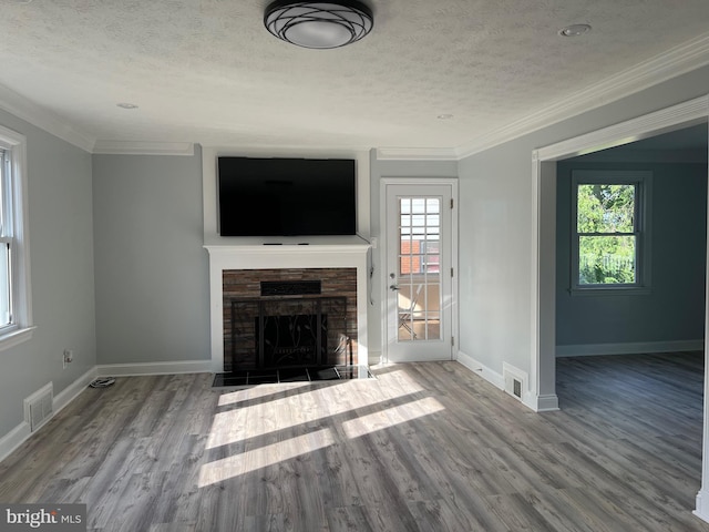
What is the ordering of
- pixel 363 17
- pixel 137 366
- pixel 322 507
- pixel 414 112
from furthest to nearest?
pixel 137 366, pixel 414 112, pixel 322 507, pixel 363 17

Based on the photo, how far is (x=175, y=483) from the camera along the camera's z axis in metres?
3.14

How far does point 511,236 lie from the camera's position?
486cm

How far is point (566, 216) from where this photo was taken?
21.0ft

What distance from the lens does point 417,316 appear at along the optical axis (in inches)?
242

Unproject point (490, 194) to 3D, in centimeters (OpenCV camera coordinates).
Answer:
(136, -72, 531)

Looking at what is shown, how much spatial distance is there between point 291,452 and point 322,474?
0.41 m

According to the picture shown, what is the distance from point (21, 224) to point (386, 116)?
290 cm

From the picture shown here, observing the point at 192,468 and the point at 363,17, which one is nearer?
the point at 363,17

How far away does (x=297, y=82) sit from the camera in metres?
3.43

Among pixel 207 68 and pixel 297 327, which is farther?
pixel 297 327

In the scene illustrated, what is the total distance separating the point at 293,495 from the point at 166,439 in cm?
133

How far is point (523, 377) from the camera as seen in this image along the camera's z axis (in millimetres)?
4660

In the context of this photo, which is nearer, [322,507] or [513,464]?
[322,507]

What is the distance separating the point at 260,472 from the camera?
329 cm

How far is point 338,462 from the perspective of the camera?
3.43 meters

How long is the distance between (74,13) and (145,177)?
334cm

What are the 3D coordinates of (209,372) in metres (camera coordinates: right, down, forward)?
(-1.56, 1.16, 5.71)

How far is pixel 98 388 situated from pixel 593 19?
5068mm

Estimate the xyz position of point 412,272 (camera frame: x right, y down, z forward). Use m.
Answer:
(0.67, 0.07, 6.11)

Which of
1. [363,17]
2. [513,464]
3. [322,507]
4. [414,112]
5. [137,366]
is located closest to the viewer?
[363,17]

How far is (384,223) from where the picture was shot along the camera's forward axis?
19.8ft

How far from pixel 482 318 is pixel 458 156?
1.89 meters
